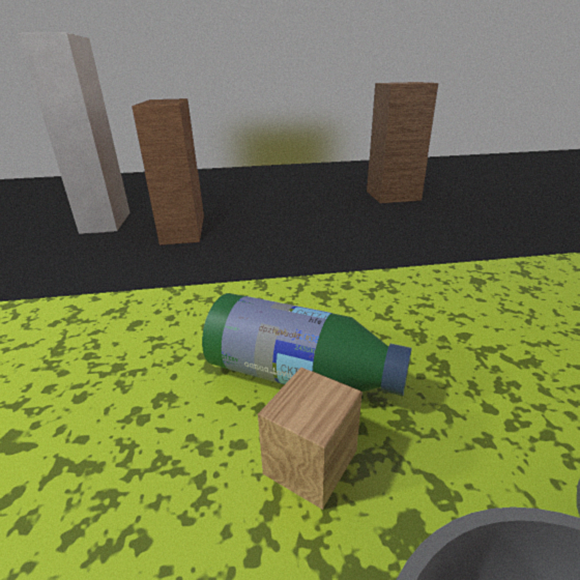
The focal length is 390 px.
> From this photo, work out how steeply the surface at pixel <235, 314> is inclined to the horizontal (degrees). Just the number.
25
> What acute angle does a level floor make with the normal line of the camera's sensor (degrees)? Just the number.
29
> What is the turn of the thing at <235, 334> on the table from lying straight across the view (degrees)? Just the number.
22
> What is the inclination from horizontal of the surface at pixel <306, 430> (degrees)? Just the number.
1
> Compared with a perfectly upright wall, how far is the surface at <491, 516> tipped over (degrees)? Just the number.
90
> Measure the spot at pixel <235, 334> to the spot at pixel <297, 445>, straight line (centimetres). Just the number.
9.1
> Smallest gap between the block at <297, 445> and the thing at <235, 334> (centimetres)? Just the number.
1.3
